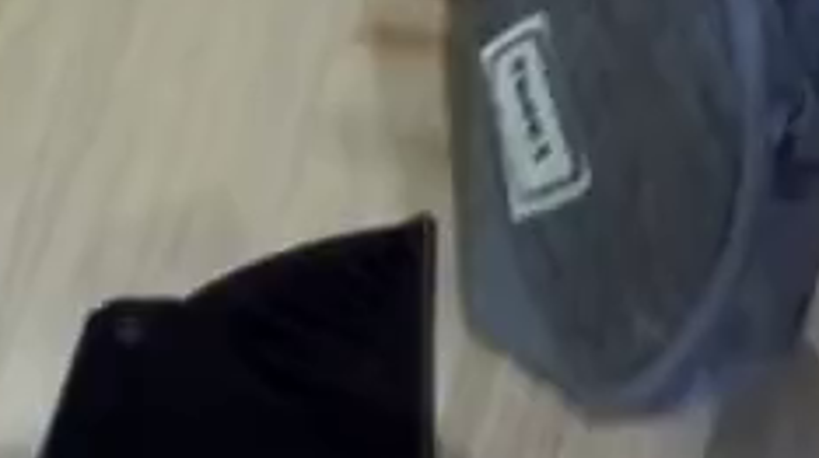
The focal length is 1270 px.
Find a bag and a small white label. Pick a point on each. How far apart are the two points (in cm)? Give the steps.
Bag: at (666, 29), depth: about 23.1 cm
Small white label: at (547, 176), depth: about 25.5 cm
Difference across the image: about 3.3 cm
Depth difference = 25.5 - 23.1 = 2.4 cm
Total distance = sqrt(difference across the image^2 + depth difference^2) = sqrt(3.3^2 + 2.4^2) = 4.1 cm
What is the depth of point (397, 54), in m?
0.29
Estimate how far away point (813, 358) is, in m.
0.30
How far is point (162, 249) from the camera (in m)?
0.27
